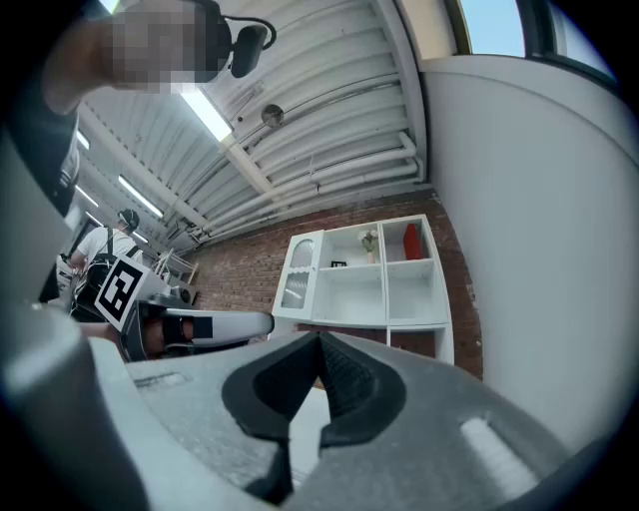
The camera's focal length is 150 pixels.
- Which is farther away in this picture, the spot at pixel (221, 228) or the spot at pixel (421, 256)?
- The spot at pixel (221, 228)
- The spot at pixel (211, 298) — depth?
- 200.4 centimetres
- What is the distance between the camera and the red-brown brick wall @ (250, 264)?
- 195.8 centimetres
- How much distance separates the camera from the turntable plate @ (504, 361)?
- I can't spot any turntable plate.
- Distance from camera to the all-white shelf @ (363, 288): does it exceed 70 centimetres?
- Yep
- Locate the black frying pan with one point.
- There isn't a black frying pan in this view.
